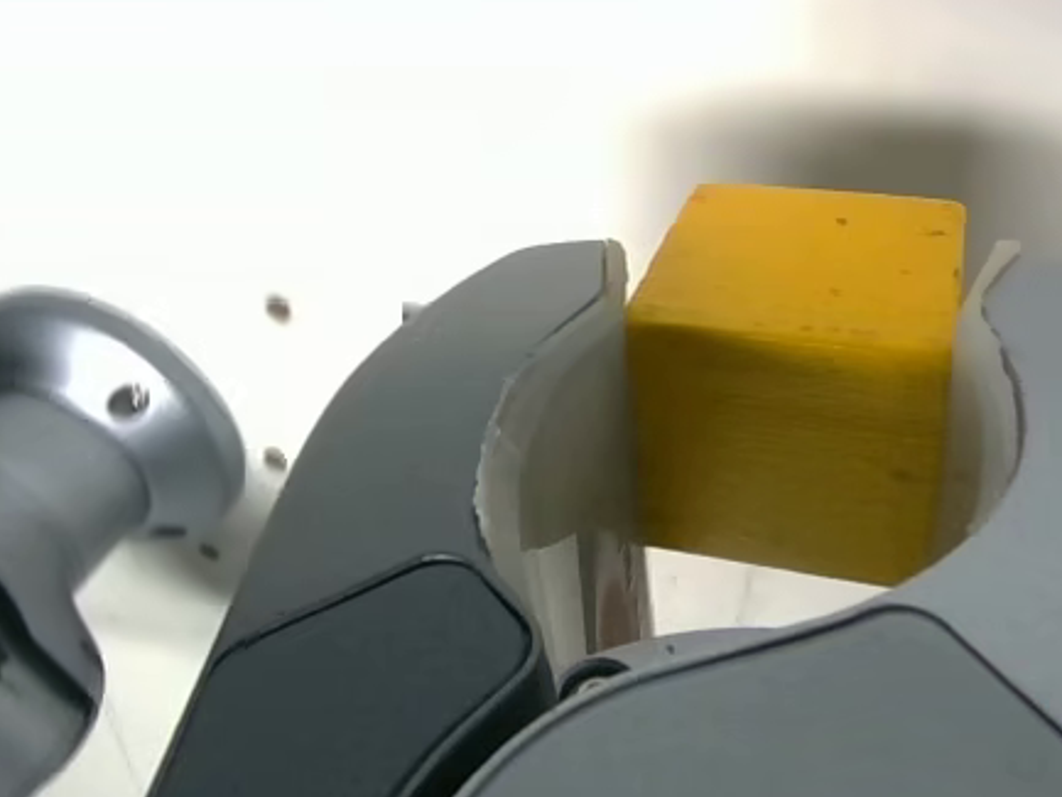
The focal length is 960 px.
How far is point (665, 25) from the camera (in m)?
0.210
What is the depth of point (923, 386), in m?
0.107
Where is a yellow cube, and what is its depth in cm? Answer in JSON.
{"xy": [793, 310], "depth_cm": 11.3}
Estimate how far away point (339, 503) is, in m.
0.081
